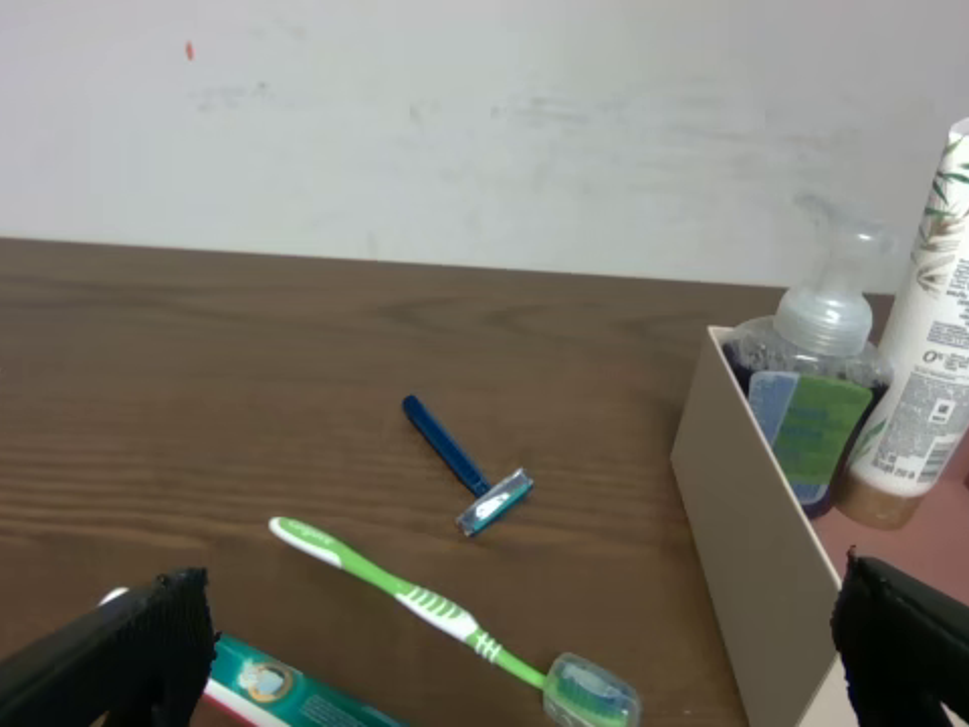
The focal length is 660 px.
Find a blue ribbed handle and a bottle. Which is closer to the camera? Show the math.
Blue ribbed handle: pixel (455, 457), depth ≈ 36.6 cm
Bottle: pixel (814, 374), depth ≈ 30.6 cm
Depths: 30.6 < 36.6
Answer: bottle
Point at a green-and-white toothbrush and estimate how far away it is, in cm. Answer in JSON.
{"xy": [590, 697], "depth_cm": 24.0}
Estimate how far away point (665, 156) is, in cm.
57.5
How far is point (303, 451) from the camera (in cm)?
37.1
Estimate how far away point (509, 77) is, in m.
0.531
